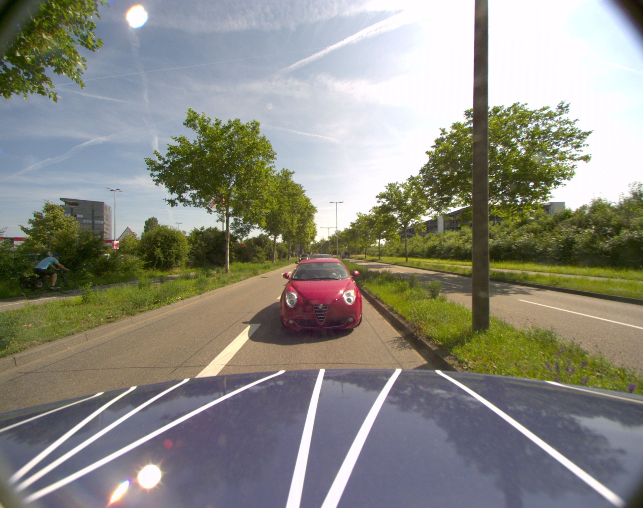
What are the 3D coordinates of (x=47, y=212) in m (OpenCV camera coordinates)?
(-21.91, -3.47, 17.95)

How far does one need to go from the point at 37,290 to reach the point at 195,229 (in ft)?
67.7

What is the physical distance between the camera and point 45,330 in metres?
4.73

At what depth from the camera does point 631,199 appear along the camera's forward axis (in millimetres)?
21466

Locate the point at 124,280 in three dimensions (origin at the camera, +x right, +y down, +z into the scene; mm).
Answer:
(-12608, 1538, 14349)

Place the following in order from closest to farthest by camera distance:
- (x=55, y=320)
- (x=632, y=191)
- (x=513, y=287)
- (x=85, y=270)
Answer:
1. (x=55, y=320)
2. (x=513, y=287)
3. (x=85, y=270)
4. (x=632, y=191)

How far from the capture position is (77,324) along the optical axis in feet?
17.2

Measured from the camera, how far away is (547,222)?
27314 mm

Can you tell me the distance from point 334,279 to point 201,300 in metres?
5.68

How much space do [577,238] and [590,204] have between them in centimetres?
879

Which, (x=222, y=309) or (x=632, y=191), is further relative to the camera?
(x=632, y=191)

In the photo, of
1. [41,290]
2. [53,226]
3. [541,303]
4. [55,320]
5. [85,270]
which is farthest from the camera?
[53,226]

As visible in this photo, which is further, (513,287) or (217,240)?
(217,240)

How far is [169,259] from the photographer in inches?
751

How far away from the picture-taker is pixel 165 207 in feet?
44.3

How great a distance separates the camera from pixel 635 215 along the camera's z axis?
708 inches

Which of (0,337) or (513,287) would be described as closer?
(0,337)

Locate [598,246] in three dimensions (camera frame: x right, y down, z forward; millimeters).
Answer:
(21882, -778, 17911)

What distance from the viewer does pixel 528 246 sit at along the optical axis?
24606 millimetres

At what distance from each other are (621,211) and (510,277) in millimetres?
19249

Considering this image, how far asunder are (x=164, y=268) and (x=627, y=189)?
4347 centimetres

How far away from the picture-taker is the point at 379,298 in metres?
6.78

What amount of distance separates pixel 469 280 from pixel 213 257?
26693mm
